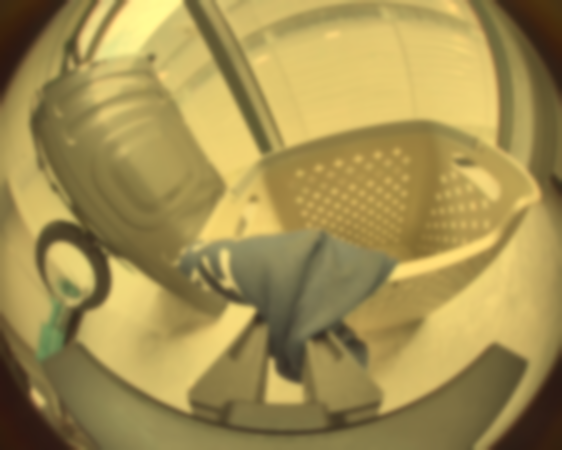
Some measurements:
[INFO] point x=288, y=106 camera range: 23.3 inches.
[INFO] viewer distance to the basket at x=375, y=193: 11.9 inches.
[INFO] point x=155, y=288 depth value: 27.9 inches.
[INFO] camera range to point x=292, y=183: 12.5 inches.
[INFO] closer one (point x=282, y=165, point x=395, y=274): Point x=395, y=274.
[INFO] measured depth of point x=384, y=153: 9.6 inches.
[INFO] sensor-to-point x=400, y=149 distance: 9.0 inches.
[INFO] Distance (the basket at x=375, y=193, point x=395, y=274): 10.4 inches.
